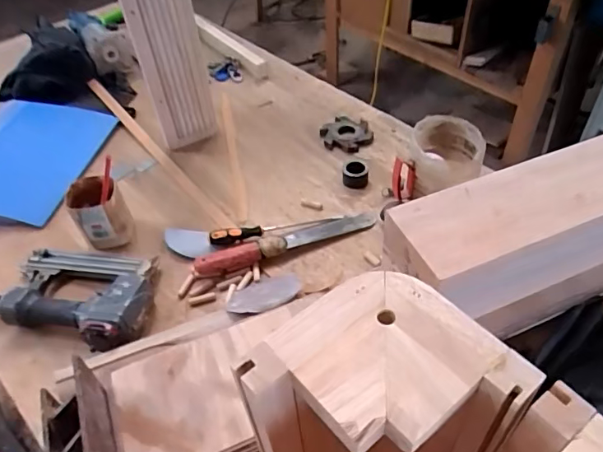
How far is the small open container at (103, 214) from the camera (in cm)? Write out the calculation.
Endpoints: (83, 177), (118, 248)
Physical size ≈ 12.6 cm
Size in pixels = √((118 − 83)² + (248 − 177)²) = 79 px
Focal length ≈ 500 px
Depth = focal length × physical size ÷ size in pixels = 500 × 12.6 ÷ 79 = 79.7 cm
